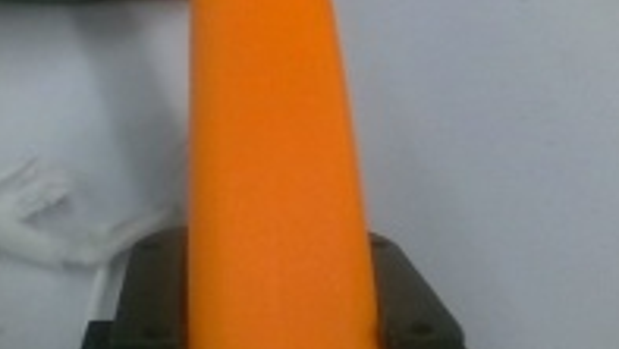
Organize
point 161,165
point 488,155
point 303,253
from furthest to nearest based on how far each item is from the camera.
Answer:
1. point 488,155
2. point 161,165
3. point 303,253

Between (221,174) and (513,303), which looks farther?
(513,303)

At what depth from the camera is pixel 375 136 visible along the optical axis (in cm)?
18.5

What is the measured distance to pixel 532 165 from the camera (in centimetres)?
19.2

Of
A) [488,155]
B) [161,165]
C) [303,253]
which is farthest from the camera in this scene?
[488,155]

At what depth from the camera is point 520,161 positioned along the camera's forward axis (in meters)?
0.19

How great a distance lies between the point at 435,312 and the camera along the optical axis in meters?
0.08

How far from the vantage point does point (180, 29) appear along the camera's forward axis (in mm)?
189

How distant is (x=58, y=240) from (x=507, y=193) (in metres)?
0.11

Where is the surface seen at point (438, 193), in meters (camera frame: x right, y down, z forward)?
(0.032, 0.005, 0.180)

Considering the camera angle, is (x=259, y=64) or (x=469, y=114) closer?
(x=259, y=64)

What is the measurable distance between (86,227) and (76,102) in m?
0.04

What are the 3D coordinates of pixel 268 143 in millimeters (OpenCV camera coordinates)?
(-5, -4, 89)

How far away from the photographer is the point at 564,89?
20.9cm

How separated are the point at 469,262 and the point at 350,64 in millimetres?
64

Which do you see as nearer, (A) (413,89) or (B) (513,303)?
(B) (513,303)

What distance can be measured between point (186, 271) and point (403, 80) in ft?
0.39

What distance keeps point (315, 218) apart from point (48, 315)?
0.267 feet

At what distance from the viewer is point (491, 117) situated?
0.20 metres

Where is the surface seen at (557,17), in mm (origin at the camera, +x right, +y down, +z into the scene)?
(73, -46, 225)

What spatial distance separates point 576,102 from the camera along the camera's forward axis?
0.21 metres

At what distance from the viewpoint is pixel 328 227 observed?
0.09m

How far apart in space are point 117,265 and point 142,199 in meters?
0.02
